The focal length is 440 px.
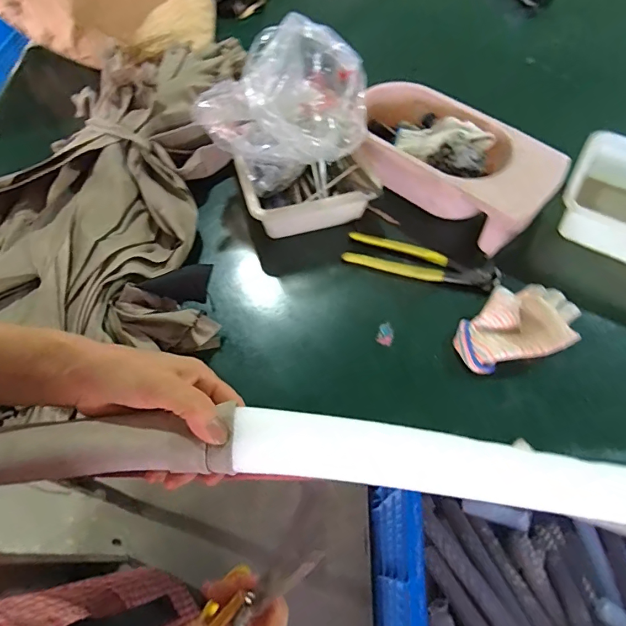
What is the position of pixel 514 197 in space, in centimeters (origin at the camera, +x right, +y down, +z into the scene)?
(24.8, -14.2, 54.4)

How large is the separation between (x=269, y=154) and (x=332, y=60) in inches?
5.50

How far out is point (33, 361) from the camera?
30.3cm

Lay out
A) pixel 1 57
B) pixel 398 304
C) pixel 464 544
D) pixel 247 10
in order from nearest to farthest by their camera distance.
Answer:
pixel 398 304 < pixel 247 10 < pixel 464 544 < pixel 1 57

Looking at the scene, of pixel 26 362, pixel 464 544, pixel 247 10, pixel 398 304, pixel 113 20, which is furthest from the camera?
pixel 464 544

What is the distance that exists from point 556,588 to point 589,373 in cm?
76.8

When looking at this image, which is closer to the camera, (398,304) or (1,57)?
(398,304)

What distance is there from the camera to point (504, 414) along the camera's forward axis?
494 mm

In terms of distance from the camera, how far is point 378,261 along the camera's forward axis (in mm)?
613

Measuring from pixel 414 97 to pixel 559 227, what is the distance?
28.6cm

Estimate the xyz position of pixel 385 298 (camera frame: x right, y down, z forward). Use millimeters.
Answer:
(96, -20, 590)

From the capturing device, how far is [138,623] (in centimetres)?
46.5

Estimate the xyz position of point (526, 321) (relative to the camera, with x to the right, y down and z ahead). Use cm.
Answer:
(26.2, 1.0, 54.0)

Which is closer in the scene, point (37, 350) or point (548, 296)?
point (37, 350)

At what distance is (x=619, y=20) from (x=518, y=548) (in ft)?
4.130

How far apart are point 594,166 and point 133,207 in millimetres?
664

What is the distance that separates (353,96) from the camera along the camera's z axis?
1.923 ft

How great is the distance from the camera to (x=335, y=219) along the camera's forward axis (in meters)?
0.624

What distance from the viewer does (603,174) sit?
2.141 ft

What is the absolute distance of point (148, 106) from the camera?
25.24 inches

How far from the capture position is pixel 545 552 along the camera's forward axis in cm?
106.6

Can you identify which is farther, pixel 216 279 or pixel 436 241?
pixel 436 241

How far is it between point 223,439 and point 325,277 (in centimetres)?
36.2
